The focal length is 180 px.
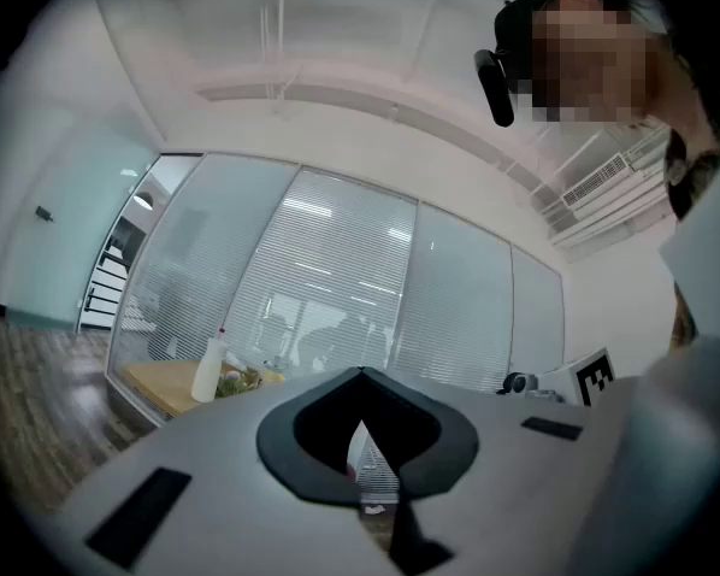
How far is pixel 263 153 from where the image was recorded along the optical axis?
4.300ft

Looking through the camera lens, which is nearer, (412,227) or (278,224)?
(278,224)

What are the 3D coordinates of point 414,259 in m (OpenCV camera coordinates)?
(0.399, -0.205, 1.277)

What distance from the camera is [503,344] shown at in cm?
123.9

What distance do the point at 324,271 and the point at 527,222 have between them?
246.9 cm

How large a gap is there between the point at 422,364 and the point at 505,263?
126.9 centimetres

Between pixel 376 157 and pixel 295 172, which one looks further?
pixel 376 157

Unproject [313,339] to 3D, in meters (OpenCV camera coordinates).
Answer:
(-0.276, 0.307, 1.050)

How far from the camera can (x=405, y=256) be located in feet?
4.23

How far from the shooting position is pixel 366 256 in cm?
124.3

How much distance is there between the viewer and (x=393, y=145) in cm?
157.9

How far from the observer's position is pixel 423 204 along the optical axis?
143.1 centimetres

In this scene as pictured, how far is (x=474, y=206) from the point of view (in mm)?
1542

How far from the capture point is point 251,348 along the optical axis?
97.4 centimetres

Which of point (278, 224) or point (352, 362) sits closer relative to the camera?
point (352, 362)

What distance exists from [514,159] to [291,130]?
2679 mm

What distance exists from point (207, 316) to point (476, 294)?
6.333 feet
